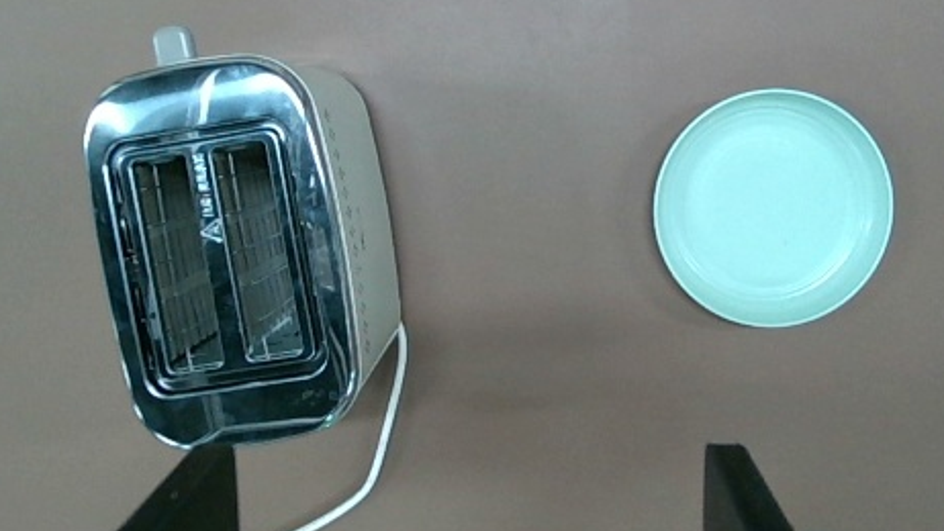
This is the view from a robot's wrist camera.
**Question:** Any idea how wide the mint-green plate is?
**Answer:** 19.7 centimetres.

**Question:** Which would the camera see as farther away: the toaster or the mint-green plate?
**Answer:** The mint-green plate.

